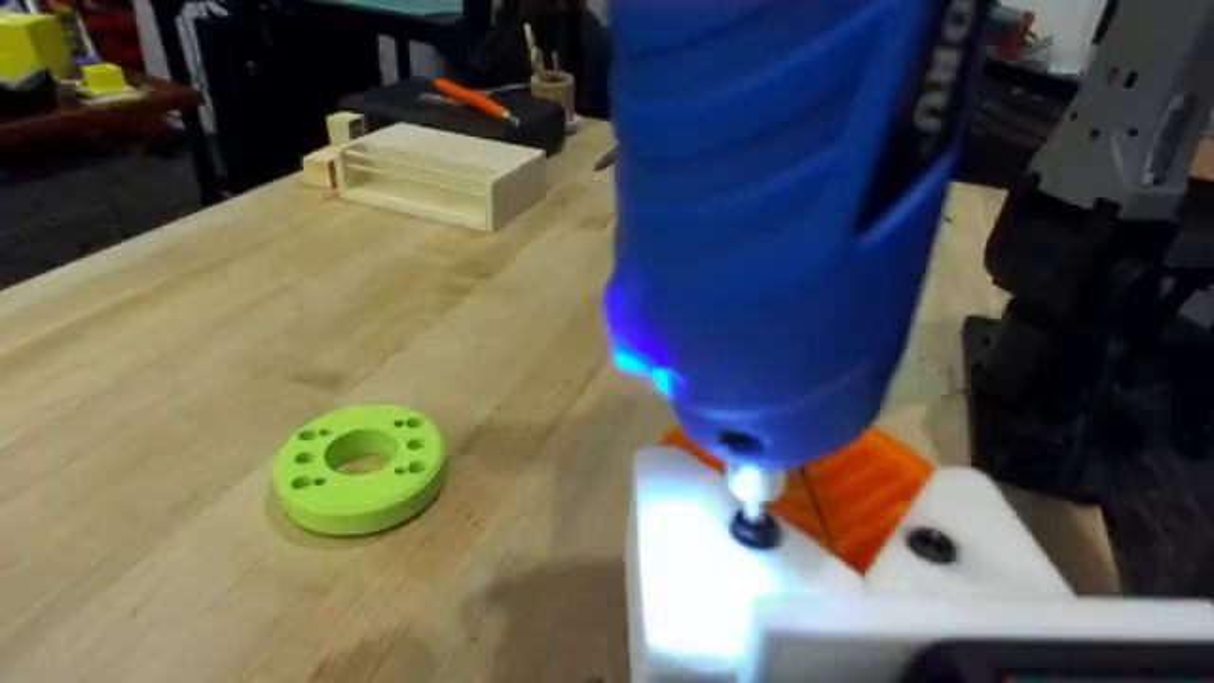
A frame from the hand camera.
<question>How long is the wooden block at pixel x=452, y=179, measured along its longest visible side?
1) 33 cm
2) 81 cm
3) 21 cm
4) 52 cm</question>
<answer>3</answer>
